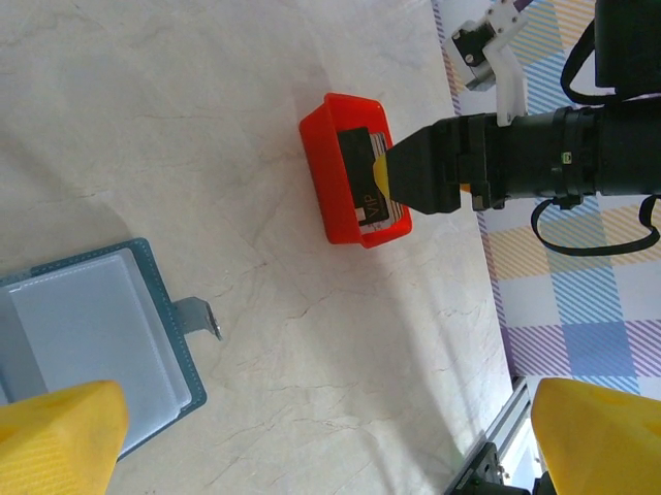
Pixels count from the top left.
The approach-axis offset between the TCP and the holder near 94,330 is 93 millimetres.
The tray near 322,170 lies at roughly 346 millimetres from the camera.
Measured against the claw, the cards near 356,164 lie right.
The sideways correction needed to align the end effector with the holder near 94,330 is 114 millimetres to the left.
The forward offset of the cards near 356,164 from the gripper's fingertips along the gripper's pointing direction is 282 millimetres.
